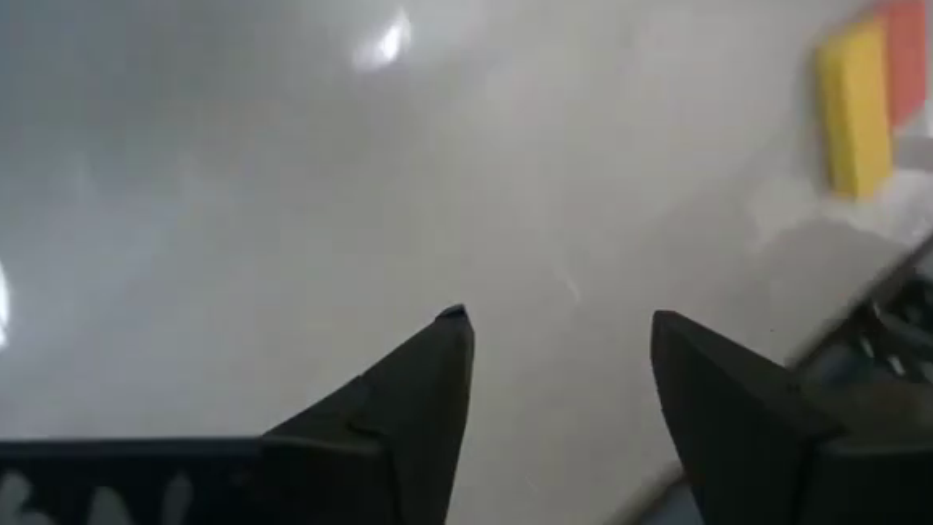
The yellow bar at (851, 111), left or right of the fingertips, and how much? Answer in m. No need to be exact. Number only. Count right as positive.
0.17
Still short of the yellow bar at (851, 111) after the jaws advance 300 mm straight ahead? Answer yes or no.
No
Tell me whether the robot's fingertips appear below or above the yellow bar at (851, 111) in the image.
Below
